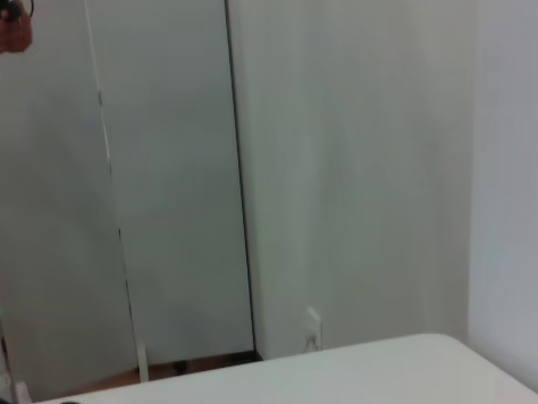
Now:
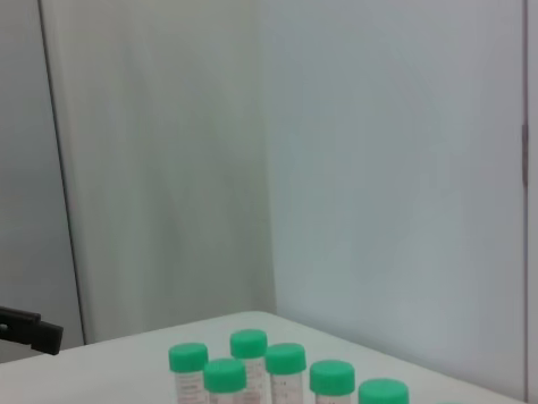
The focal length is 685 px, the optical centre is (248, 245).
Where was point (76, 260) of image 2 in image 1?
[245, 199]
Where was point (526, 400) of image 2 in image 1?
out of view
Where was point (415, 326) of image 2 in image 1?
out of view
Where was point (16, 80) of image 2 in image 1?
[194, 0]
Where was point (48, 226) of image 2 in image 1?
[218, 162]
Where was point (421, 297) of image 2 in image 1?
out of view
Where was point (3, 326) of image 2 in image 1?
out of view
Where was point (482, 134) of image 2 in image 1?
out of view
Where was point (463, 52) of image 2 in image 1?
out of view
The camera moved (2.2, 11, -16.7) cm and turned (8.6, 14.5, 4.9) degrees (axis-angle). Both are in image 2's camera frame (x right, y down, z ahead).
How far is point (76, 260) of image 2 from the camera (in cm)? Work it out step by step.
Same point in image 1: (245, 199)
Lens distortion: small
Without the rotation = (245, 199) rotated by (-8.6, -14.5, -4.9) degrees = (68, 311)
Parallax in y = 311 - 260 = 51 px
Pixels from centre = 311 - 245 = 66 px
Depth = (focal length × move down - pixels from centre × move ahead) / parallax = (685 × 11 - 66 × (-16.7)) / 51 = (7535 - (-1102.2)) / 51 = 8637.2 / 51 = 169.4 cm
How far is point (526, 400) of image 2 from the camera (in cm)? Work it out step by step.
Same point in image 1: out of view, so can't triangulate
Depth ≈ 57.0 cm
